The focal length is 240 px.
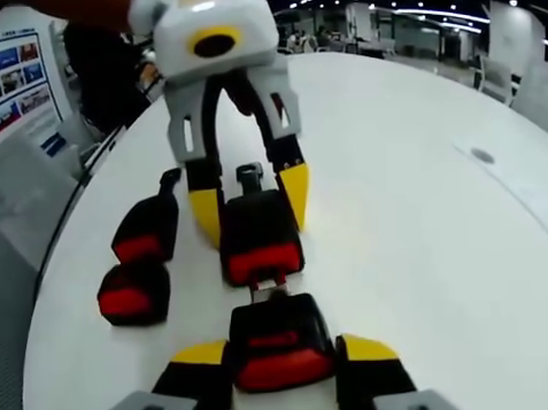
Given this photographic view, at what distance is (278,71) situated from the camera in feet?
0.51

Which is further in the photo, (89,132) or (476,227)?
(89,132)

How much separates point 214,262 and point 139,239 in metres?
0.06

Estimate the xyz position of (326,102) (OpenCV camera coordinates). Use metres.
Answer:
(0.101, -0.201, 0.436)

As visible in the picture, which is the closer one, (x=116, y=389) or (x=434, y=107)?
(x=116, y=389)

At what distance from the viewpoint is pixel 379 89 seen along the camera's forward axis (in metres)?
0.52

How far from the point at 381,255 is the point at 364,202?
0.06 metres

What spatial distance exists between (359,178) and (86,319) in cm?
28.4

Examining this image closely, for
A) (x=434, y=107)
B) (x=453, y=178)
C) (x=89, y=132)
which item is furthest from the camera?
(x=89, y=132)

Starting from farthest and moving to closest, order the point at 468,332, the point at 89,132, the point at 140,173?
the point at 89,132
the point at 140,173
the point at 468,332

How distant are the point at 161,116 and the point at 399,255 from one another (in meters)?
0.66

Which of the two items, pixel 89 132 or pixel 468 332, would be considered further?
pixel 89 132

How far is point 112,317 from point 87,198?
0.927 ft

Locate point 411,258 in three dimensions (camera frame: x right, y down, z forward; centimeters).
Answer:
(9.7, 3.6, 14.8)

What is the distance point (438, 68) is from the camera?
394.6cm

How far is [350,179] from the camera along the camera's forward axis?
0.753 feet

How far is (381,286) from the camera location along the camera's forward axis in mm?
137

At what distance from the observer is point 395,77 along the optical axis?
64.7 cm

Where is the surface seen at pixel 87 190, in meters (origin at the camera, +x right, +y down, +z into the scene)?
(-0.328, -0.038, 0.338)

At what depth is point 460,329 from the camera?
0.330 ft

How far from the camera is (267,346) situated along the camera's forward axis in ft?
0.32

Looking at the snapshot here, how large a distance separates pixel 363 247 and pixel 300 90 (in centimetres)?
49.3

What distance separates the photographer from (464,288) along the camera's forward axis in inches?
4.72
